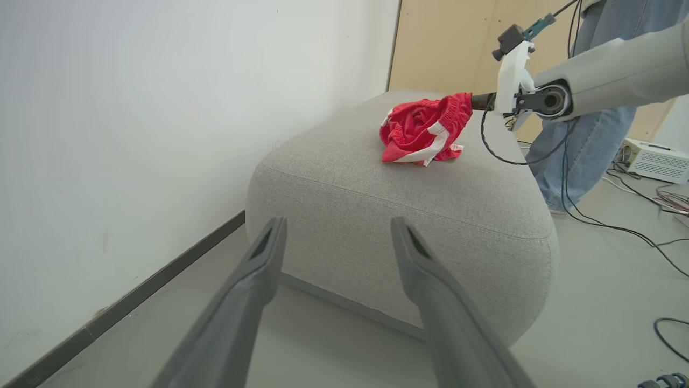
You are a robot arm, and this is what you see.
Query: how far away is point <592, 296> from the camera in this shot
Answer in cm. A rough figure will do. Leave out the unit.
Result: 69
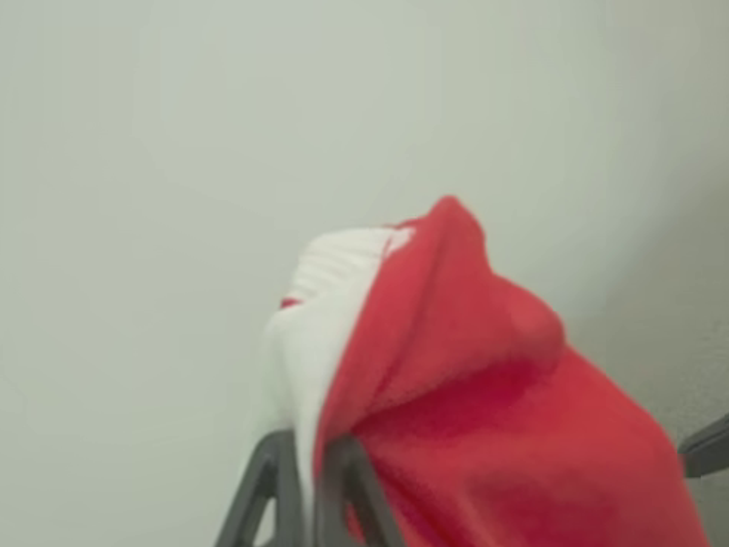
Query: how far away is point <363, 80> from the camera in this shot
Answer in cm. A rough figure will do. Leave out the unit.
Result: 90
